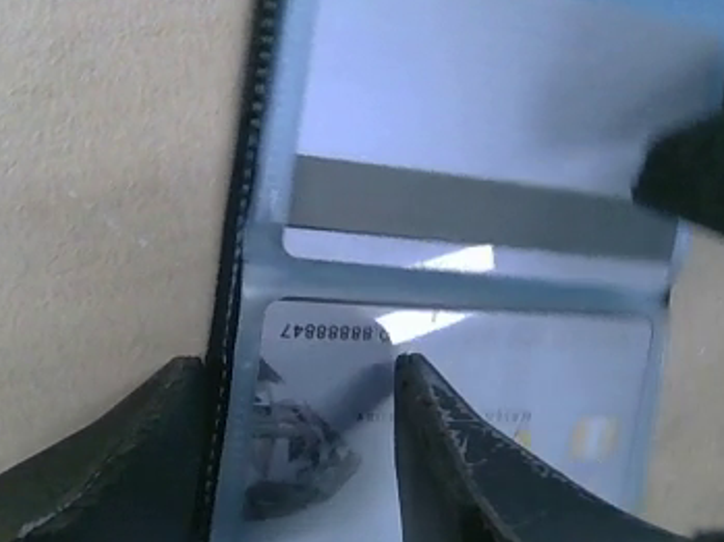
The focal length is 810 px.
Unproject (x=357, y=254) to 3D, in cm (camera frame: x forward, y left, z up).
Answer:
(14.9, 0.1, 0.3)

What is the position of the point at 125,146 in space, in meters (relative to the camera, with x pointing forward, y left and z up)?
(0.139, 0.041, 0.022)

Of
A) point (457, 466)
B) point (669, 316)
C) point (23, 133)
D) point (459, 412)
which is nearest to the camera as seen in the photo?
point (457, 466)

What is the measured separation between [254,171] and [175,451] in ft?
0.172

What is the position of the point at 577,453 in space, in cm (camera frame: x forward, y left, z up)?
(17.5, -4.6, -3.9)

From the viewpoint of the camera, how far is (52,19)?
131 millimetres

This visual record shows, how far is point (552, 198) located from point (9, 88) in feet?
0.333

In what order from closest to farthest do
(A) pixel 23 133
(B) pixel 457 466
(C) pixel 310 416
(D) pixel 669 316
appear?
(B) pixel 457 466
(A) pixel 23 133
(C) pixel 310 416
(D) pixel 669 316

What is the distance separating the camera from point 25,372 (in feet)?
0.465

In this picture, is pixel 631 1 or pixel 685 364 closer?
pixel 631 1

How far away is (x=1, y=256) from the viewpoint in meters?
0.136

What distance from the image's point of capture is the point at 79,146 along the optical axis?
137mm

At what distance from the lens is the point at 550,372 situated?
16.8 cm

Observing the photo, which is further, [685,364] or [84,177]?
[685,364]

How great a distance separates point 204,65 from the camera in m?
0.141

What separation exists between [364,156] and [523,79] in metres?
0.035

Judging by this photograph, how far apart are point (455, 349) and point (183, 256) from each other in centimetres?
5.5

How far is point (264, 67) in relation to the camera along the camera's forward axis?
0.141m

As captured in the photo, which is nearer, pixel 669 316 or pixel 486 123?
pixel 486 123

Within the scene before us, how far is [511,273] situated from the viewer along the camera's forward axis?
160 millimetres

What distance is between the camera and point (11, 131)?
5.21 inches

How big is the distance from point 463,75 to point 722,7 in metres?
0.063
